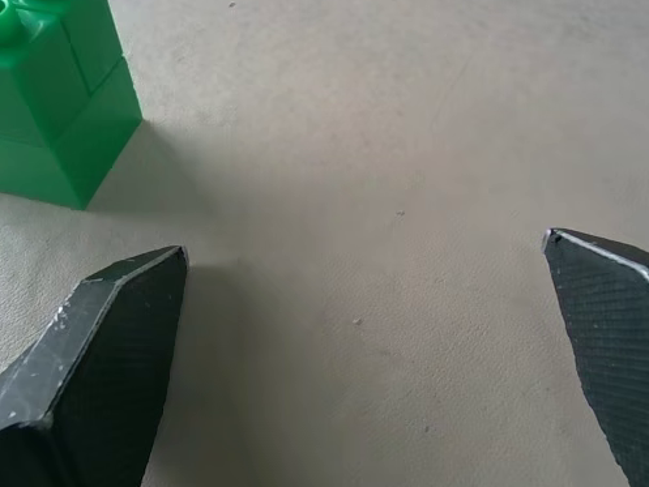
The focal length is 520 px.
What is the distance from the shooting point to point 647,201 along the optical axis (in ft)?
0.399

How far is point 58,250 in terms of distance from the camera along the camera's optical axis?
106 millimetres

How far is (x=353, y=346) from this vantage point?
0.098 m

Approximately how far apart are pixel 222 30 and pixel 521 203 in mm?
99

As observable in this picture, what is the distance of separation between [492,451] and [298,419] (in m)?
0.034

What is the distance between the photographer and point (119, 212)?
0.113 meters

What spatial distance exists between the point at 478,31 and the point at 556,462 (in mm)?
128

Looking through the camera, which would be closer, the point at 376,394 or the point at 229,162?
the point at 376,394

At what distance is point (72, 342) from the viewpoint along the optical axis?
6.3 centimetres

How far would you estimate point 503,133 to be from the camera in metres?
0.133

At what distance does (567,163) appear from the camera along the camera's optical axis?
0.422 feet

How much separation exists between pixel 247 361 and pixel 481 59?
0.113 m

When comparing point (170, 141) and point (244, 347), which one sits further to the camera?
point (170, 141)

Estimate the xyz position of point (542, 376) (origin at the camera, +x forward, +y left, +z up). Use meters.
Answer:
(0.097, -0.041, -0.025)

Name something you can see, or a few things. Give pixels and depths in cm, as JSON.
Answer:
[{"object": "green cube", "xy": [9, 67], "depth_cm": 8.4}]

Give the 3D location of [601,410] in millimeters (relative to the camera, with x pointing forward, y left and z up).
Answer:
(82, -44, -27)

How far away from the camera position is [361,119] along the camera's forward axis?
133mm
